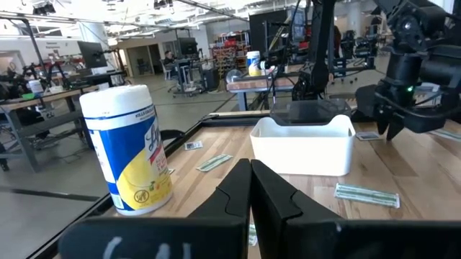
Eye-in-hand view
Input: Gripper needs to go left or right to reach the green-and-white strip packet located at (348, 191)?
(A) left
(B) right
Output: B
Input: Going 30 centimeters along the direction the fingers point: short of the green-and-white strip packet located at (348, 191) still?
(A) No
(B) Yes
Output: A
